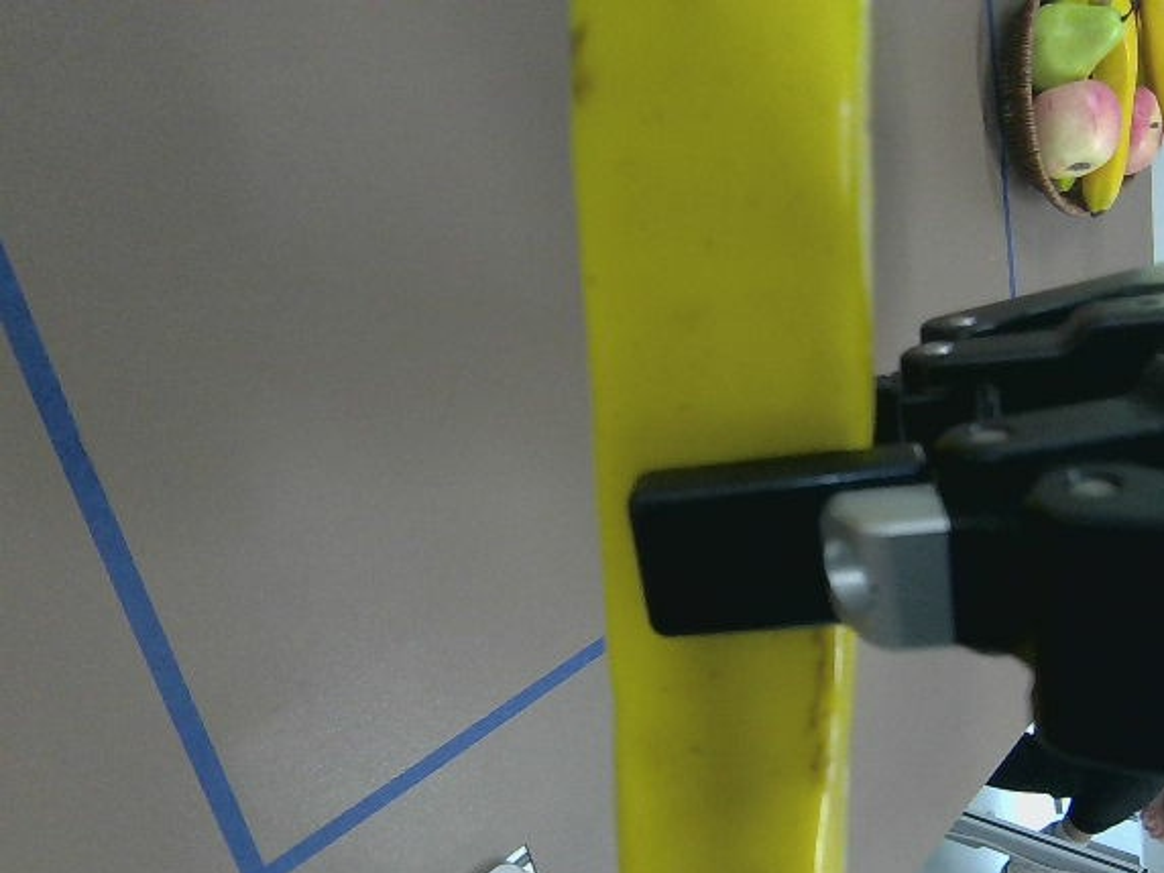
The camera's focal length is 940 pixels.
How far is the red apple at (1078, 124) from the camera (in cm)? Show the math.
Physical size ≈ 7.9 cm
Endpoints: (1072, 82), (1086, 172)
Apparent size = sqrt((1086 - 1072)^2 + (172 - 82)^2) = 91 px
Distance from the camera = focal length * physical size / apparent size = 940 * 7.9 / 91 = 81.6 cm
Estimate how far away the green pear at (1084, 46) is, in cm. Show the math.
Physical size ≈ 6.7 cm
Endpoints: (1034, 46), (1116, 46)
Apparent size = 1116 - 1034 = 82 px
Distance from the camera = focal length * physical size / apparent size = 940 * 6.7 / 82 = 76.8 cm
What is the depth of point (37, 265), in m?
0.340
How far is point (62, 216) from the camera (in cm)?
34.4
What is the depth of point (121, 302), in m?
0.361
